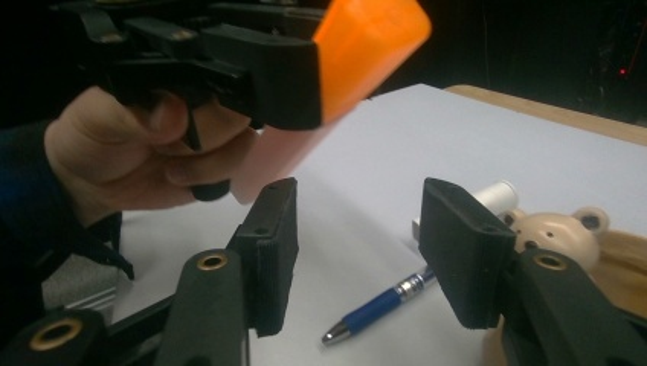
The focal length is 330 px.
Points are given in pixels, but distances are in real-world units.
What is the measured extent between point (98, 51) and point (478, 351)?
0.218m

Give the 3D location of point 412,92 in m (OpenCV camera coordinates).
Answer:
(0.152, -0.156, 0.568)

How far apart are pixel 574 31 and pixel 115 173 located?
5.040ft

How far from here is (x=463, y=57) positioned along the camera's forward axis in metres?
1.317

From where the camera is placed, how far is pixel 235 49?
8.9 cm

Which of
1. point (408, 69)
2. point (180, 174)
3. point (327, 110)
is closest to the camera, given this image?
point (327, 110)

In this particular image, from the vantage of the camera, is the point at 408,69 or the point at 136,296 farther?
the point at 408,69

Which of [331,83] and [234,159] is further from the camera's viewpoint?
[234,159]

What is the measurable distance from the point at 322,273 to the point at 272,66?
186 mm

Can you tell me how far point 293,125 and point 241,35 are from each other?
1.10 inches

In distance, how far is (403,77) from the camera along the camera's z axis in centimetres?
128.6

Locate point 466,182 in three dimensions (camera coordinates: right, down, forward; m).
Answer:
(0.138, -0.001, 0.323)

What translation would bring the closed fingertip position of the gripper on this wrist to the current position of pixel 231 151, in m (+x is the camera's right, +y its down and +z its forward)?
(-0.058, -0.023, 0.063)

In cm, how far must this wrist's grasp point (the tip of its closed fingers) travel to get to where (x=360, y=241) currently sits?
16.2

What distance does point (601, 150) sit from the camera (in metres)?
0.342

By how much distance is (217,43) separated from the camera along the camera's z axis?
9.4 centimetres

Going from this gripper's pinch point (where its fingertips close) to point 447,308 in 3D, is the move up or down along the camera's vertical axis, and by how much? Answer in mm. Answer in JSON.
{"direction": "down", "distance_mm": 72}

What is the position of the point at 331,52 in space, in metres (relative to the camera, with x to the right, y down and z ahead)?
(0.002, -0.032, 0.082)

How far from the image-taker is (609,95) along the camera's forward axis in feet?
5.201

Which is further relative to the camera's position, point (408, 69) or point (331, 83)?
point (408, 69)

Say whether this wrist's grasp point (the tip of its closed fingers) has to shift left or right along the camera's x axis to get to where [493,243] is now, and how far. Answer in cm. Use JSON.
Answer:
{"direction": "right", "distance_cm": 2.5}

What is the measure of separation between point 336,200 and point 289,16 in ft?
0.704

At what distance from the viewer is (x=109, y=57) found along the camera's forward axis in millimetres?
101

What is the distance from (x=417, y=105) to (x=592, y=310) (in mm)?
490

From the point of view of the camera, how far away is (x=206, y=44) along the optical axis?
9.8 centimetres

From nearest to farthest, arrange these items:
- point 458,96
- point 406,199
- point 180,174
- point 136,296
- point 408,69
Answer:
point 180,174 < point 136,296 < point 406,199 < point 458,96 < point 408,69

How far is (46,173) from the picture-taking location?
179mm
